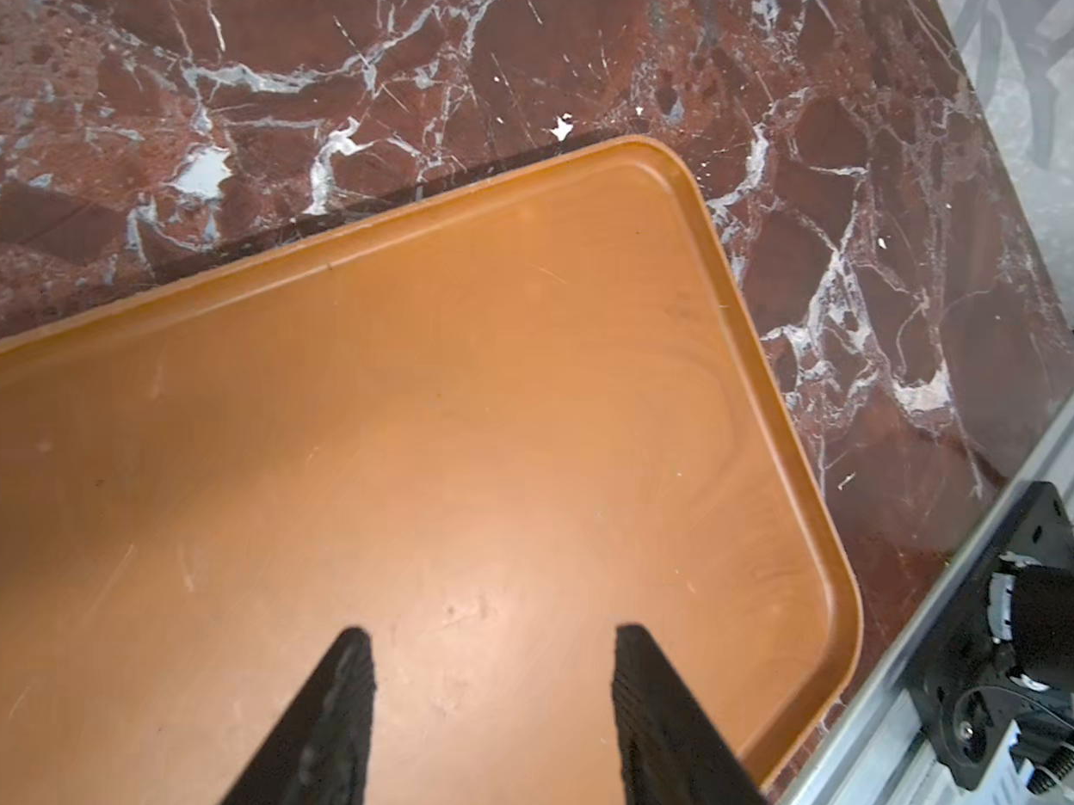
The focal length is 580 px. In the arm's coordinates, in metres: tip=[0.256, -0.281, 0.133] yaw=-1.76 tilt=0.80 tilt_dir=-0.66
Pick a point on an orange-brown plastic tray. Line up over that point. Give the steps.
Orange-brown plastic tray: at (24, 574)
Going straight down, the gripper lands at: (339, 564)
Error right in the picture ~ -0.088 m
Error up in the picture ~ 0.002 m
Picture right, in the arm's axes = (cos(yaw), sin(yaw)) = (cos(-1.76), sin(-1.76)) = (-0.188, -0.982)
Picture up, in the arm's axes = (-sin(yaw), cos(yaw)) = (0.982, -0.188)
Move = error right * picture right + error up * picture up = -0.088 * (-0.188, -0.982) + 0.002 * (0.982, -0.188) = (0.019, 0.086) m
New position = tip + move = (0.256, -0.281) + (0.019, 0.086) = (0.275, -0.195) m
Distance to move = sqrt(0.019**2 + 0.086**2) = 0.088 m
Lined up to begin with (within 0.02 m)? 0.088 >= 0.02, so no
